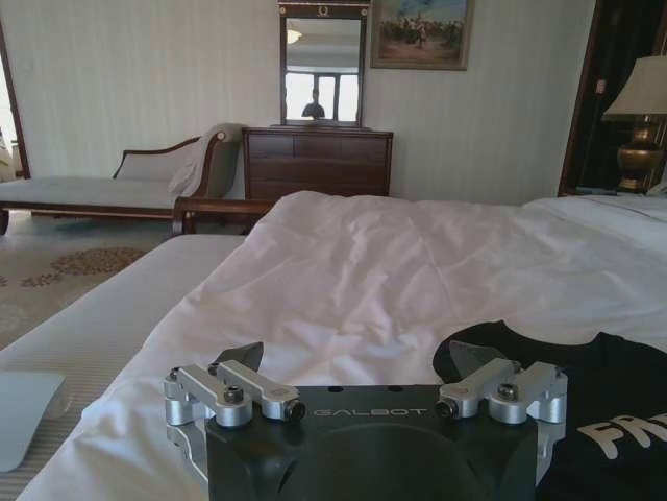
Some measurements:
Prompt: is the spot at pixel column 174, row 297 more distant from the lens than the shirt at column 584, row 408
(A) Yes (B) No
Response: A

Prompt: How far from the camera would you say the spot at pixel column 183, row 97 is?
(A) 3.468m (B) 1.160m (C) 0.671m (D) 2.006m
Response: A

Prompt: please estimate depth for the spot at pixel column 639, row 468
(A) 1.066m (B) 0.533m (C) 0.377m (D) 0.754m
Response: C

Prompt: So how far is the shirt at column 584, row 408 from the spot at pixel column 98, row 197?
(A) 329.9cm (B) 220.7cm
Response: A

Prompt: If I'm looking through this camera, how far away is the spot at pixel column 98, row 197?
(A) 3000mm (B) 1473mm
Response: A

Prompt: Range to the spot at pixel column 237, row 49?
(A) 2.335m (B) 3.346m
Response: B

